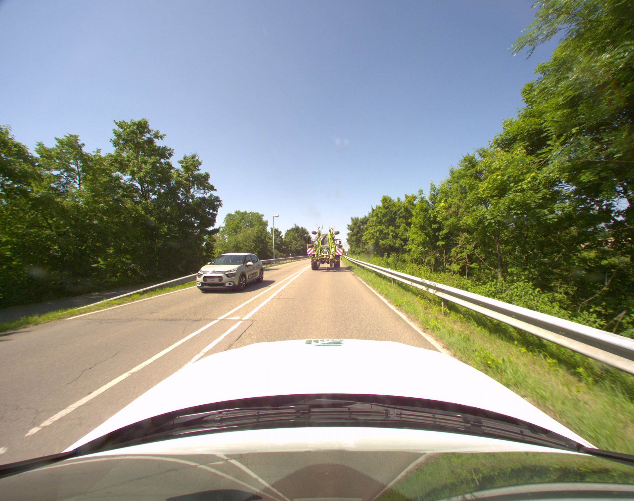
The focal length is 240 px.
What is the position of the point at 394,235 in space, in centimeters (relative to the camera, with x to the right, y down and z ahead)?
(816, -153, 2634)

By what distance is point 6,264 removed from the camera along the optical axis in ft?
32.4

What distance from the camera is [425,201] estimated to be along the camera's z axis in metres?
20.2

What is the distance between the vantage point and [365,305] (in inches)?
256

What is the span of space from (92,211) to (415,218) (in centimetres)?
2279

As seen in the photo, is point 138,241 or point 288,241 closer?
point 138,241

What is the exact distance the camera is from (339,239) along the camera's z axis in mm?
20587

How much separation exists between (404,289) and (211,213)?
1667 centimetres

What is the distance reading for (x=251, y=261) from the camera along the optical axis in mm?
10625

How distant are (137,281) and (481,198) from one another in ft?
63.0

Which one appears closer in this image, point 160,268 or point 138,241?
point 138,241

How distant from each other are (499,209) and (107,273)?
62.2 feet

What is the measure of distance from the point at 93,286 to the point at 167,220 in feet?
20.8

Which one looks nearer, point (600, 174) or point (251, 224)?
point (600, 174)

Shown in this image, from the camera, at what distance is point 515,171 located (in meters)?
6.20

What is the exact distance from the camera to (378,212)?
27.8 meters

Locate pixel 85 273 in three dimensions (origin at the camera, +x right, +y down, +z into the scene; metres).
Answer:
(-12.65, 1.29, 12.74)

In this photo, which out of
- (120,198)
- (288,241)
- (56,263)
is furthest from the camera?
(288,241)

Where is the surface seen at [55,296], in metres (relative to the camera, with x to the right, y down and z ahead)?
(-12.23, 2.15, 10.91)

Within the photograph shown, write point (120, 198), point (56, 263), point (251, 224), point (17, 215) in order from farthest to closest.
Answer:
1. point (251, 224)
2. point (120, 198)
3. point (56, 263)
4. point (17, 215)

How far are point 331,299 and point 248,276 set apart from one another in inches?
174

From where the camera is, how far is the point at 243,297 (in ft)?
25.9

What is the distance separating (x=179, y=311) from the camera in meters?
6.04
